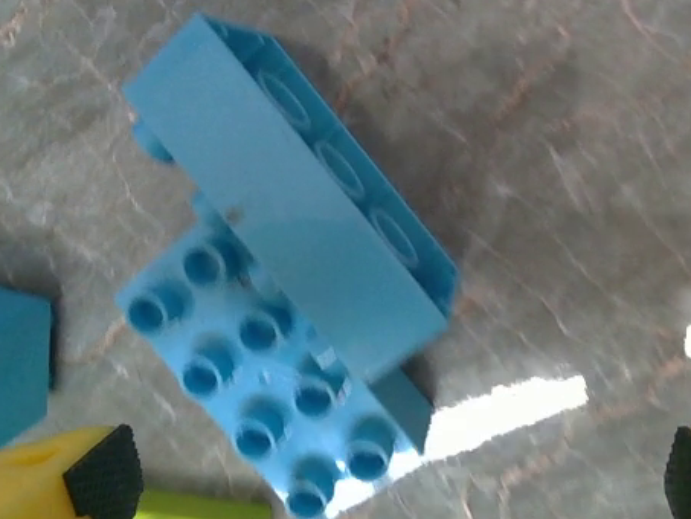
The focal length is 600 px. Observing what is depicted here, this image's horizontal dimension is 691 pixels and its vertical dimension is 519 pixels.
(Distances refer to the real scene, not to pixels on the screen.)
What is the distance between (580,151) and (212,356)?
82mm

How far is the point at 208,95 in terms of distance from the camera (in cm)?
9.6

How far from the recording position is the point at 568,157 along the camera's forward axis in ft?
0.373

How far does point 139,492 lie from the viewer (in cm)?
10.1

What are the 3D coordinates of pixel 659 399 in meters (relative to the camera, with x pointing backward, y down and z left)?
(-0.122, 0.030, -0.066)

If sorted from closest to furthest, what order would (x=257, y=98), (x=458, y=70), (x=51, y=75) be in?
1. (x=257, y=98)
2. (x=458, y=70)
3. (x=51, y=75)

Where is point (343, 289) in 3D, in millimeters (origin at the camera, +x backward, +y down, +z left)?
(-99, 5, 0)

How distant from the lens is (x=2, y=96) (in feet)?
0.463

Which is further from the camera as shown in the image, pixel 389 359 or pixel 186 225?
pixel 186 225

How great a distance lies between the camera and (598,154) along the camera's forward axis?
11.2 centimetres

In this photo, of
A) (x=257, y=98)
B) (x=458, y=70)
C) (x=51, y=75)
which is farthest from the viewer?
(x=51, y=75)

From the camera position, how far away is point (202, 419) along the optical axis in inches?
5.94

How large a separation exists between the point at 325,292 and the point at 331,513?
0.054 meters

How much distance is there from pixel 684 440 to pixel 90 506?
86 millimetres

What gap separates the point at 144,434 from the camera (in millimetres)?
156

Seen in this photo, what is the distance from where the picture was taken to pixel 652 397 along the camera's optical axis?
0.122 m

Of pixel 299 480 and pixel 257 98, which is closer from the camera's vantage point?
pixel 257 98

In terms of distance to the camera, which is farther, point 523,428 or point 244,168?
point 523,428

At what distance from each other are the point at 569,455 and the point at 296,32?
108mm

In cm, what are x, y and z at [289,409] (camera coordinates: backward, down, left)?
(-12.1, 3.0, 1.1)

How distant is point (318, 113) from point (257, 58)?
0.051 ft

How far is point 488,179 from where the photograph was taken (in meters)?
0.119

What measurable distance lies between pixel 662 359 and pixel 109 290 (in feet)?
0.414
